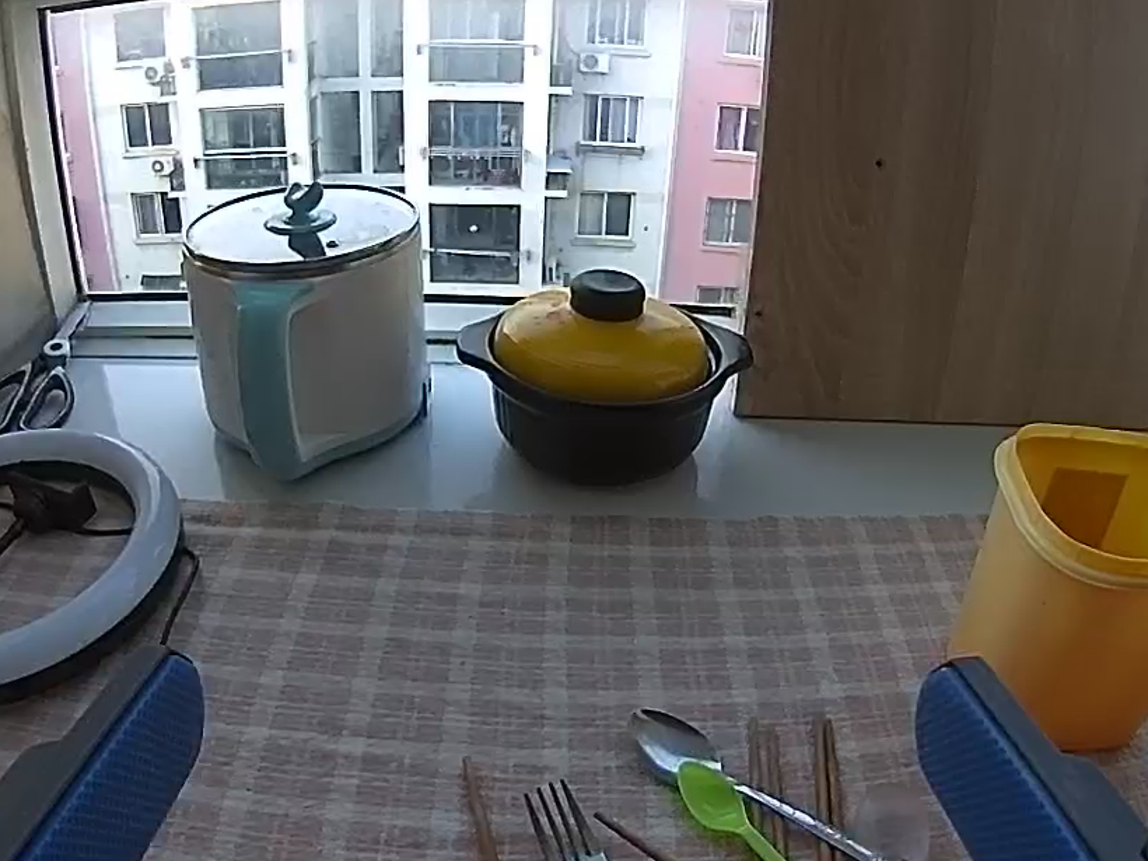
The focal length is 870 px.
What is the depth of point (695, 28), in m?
0.644
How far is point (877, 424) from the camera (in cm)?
66.1
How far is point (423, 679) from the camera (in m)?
0.426
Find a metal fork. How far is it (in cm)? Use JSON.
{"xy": [559, 828], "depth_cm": 35.3}
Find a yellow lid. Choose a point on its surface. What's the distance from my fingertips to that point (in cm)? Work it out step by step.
Where the fingertips would meet: pixel (550, 637), depth: about 13.1 cm
Yellow lid: pixel (590, 342), depth: about 55.0 cm
Forward = object depth - fingertip depth = 55.0 - 13.1 = 41.9 cm
Right of the fingertips: about 2.4 cm
Down from the fingertips: about -8.0 cm
Straight-line distance = sqrt(forward^2 + right^2 + down^2) = sqrt(41.9^2 + 2.4^2 + (-8.0)^2) = 42.7 cm
